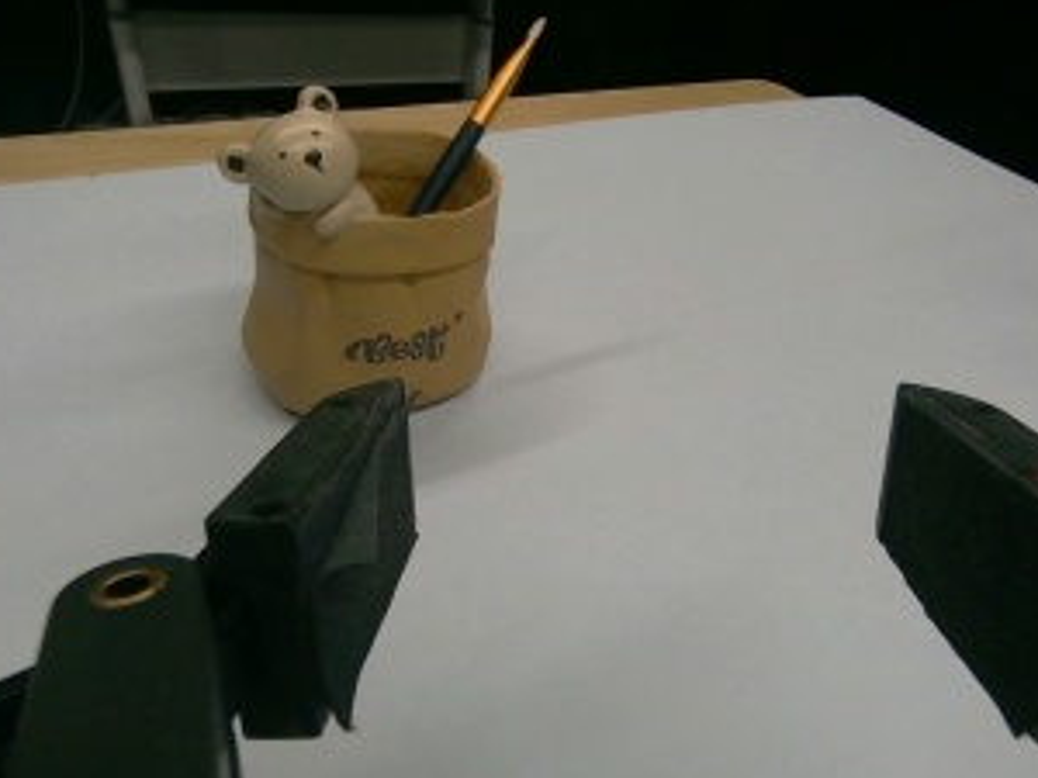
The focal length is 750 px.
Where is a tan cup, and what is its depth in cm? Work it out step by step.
Pixel: (368, 302)
Edge pixels: (257, 266), (485, 280)
Apparent size = sqrt((485 - 257)^2 + (280 - 266)^2) = 228 px
True size: about 7.1 cm
Depth = focal length * true size / apparent size = 750 * 7.1 / 228 = 23.4 cm
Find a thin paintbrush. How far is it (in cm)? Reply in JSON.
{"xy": [465, 143], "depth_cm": 25.0}
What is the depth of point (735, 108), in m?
0.58
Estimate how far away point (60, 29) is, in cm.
156.8
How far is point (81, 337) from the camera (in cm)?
26.6
